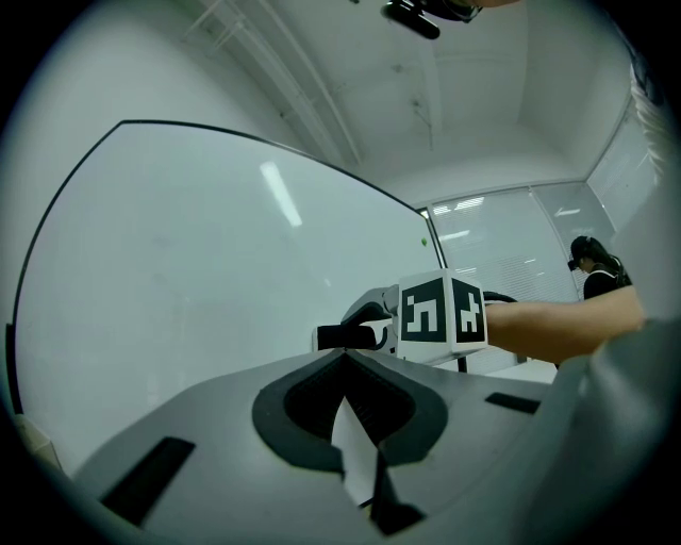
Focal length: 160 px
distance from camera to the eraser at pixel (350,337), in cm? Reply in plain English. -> 24.4cm.
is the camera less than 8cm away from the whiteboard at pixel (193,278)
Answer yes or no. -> no
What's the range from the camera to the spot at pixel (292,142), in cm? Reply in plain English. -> I'd say 151.0cm.
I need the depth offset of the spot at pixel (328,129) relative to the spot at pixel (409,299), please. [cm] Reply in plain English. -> Depth difference is 142.4cm.
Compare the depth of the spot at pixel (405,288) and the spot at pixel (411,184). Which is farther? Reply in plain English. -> The spot at pixel (411,184) is the more distant one.
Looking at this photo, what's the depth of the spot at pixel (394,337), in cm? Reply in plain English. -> It's 18.3cm away.
